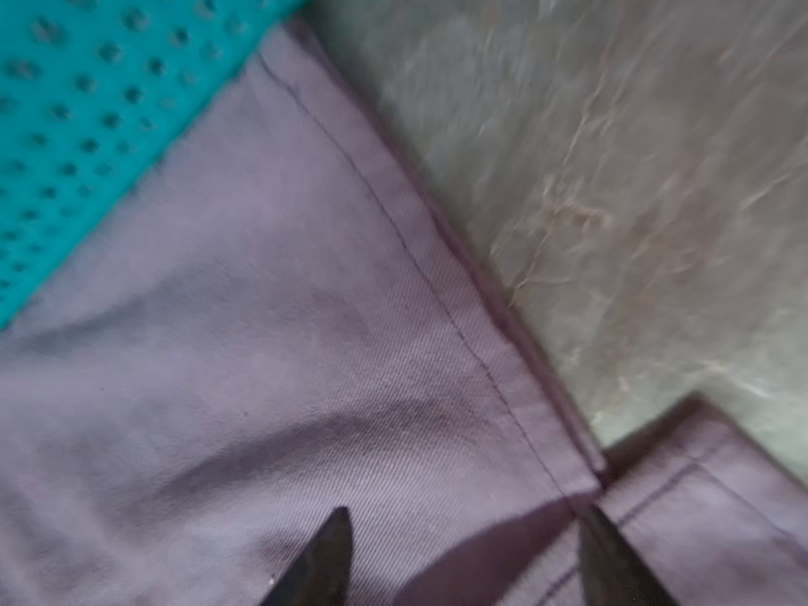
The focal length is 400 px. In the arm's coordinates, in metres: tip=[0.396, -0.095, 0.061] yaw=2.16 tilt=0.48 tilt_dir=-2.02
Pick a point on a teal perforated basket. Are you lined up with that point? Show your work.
Teal perforated basket: at (27, 120)
Where the gripper would land: (487, 459)
Error right in the image ≈ -0.103 m
Error up in the image ≈ 0.094 m
Image right, in the arm's axes = (cos(yaw), sin(yaw)) = (cos(2.16), sin(2.16)) = (-0.556, 0.831)
Image up, in the arm's axes = (-sin(yaw), cos(yaw)) = (-0.831, -0.556)
Move = error right × image right + error up × image up = -0.103 × (-0.556, 0.831) + 0.094 × (-0.831, -0.556) = (-0.021, -0.138) m
Goal = tip + move = (0.396, -0.095) + (-0.021, -0.138) = (0.375, -0.233) m
Distance to move = √((-0.021)² + (-0.138)²) = 0.140 m
Lined up (within 0.02 m)? 0.140 ≥ 0.02, so no
